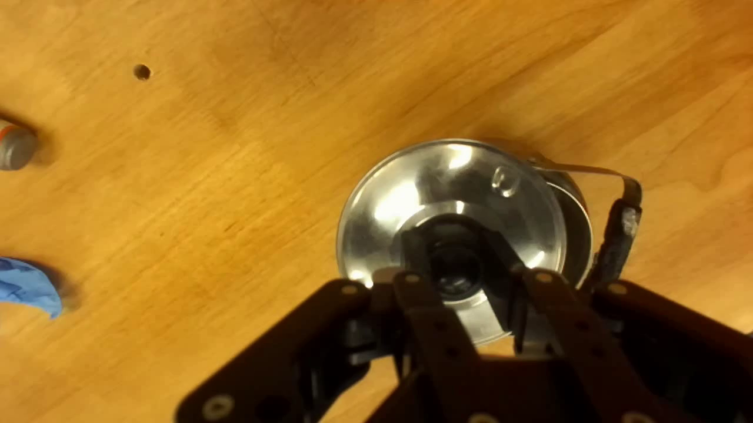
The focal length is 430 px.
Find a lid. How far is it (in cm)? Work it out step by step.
Position in the image: (445, 177)
Edges: (341, 218), (556, 200)
Span in pixels = √((556 - 341)² + (218 - 200)²) = 216 px
Actual span ≈ 9.0 cm
Distance = focal length · actual span / span in pixels = 430 · 9.0 / 216 = 17.9 cm
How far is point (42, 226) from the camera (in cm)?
29.5
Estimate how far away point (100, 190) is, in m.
0.287
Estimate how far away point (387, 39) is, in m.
0.263
